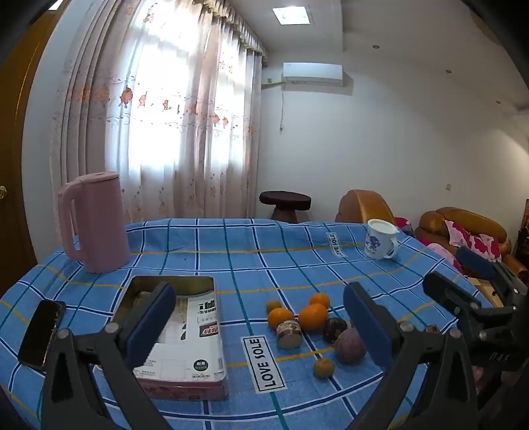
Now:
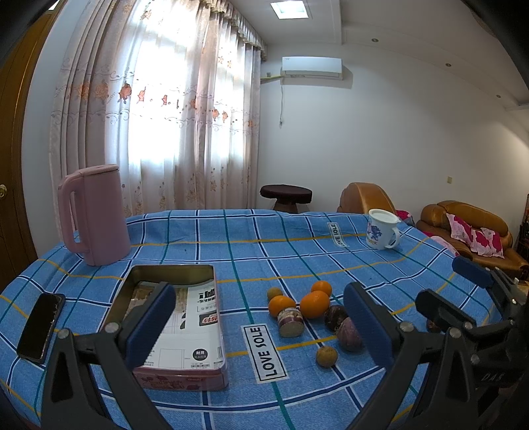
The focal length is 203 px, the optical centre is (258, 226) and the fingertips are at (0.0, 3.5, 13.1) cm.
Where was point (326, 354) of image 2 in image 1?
[323, 366]
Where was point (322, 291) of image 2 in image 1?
[320, 304]
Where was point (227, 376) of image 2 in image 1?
[228, 387]
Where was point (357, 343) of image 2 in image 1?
[354, 355]
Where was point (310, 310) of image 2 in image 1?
[309, 322]
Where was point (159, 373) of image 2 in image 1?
[162, 384]
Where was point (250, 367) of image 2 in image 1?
[249, 378]
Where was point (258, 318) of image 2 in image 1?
[257, 330]
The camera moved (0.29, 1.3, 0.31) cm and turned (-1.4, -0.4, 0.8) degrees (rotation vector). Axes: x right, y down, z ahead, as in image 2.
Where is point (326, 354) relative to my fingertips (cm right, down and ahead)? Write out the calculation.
Match in image 1: (323, 366)
Lens distortion: too large to triangulate
Depth by eye ≈ 19.4 cm
Right of the camera ≈ 8.0 cm
Down from the camera ≈ 15.1 cm
From the fingertips = (right, down, depth) - fingertips = (8.0, 15.1, 19.4) - (0.0, 3.5, 13.1) = (8.0, 11.6, 6.3) cm
Between the fingers? no
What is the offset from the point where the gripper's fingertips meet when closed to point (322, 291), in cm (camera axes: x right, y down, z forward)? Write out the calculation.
Match in image 1: (320, 304)
Lens distortion: small
With the camera's turn undone = (320, 304) rotated by (1.4, 0.4, -0.8) degrees = (322, 298)
Shift in y = 298 - 291 = 7 px, too small to triangulate
Depth by eye ≈ 28.2 cm
Right of the camera ≈ 9.5 cm
Down from the camera ≈ 9.8 cm
From the fingertips = (right, down, depth) - fingertips = (9.5, 9.8, 28.2) - (0.0, 3.5, 13.1) = (9.5, 6.3, 15.1) cm
Between the fingers? no
